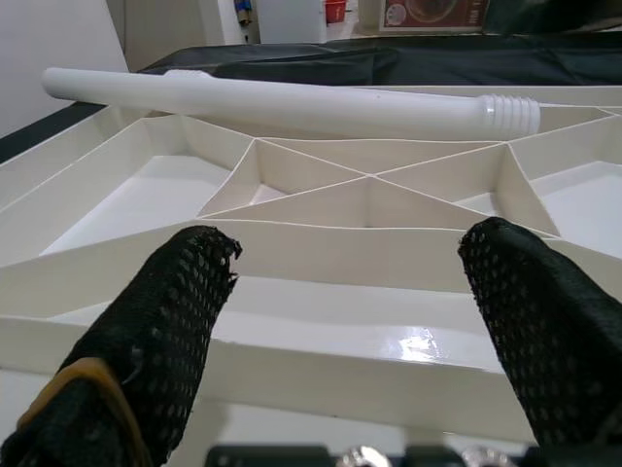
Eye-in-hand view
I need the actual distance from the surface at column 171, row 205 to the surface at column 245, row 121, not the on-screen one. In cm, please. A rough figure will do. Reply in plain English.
9 centimetres or so.
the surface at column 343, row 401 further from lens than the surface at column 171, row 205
no
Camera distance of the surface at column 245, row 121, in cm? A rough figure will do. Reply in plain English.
It's about 31 centimetres away.
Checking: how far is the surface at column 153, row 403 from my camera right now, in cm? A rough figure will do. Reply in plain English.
6 centimetres, roughly.
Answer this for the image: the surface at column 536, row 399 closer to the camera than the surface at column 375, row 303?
yes
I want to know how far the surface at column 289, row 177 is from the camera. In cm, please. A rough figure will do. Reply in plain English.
27 centimetres.
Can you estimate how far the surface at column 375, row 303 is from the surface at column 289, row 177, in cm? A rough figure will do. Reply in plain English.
That's roughly 12 centimetres.
